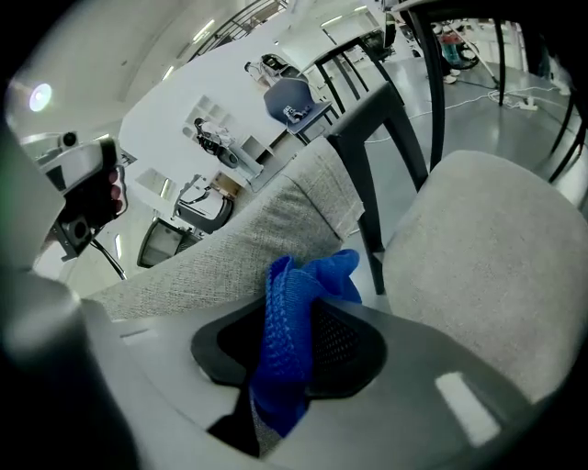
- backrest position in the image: 231,249
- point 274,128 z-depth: 252.7 centimetres
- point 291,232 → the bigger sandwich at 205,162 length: Can't see any bigger sandwich
